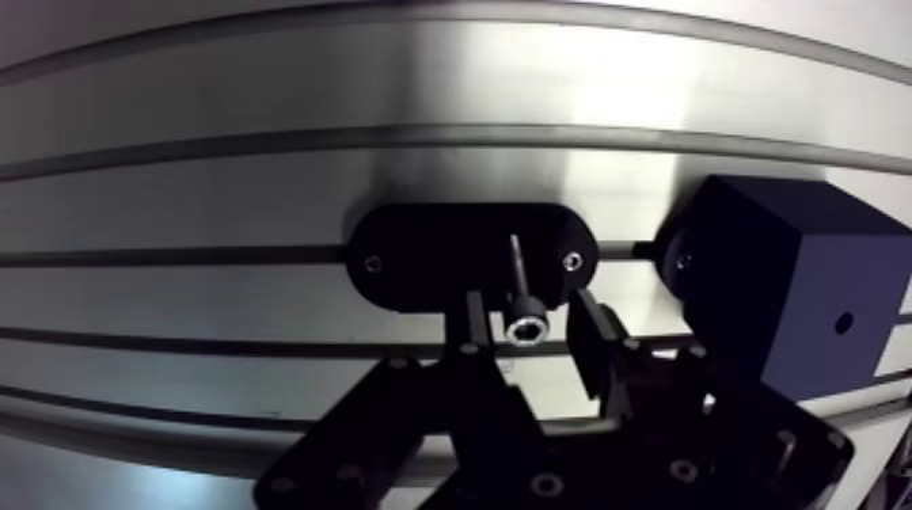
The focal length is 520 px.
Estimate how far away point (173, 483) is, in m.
0.269
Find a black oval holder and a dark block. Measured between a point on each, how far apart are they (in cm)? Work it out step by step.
Black oval holder: pixel (421, 258), depth ≈ 20.8 cm
Dark block: pixel (801, 271), depth ≈ 14.6 cm
Offset in the image plane ≈ 13.1 cm
Depth offset = 20.8 − 14.6 = 6.2 cm
Straight-line distance = √(offset in the image plane² + depth offset²) = √(13.1² + 6.2²) = 14.5 cm
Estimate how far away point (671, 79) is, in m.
0.188
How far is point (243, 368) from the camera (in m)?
0.247
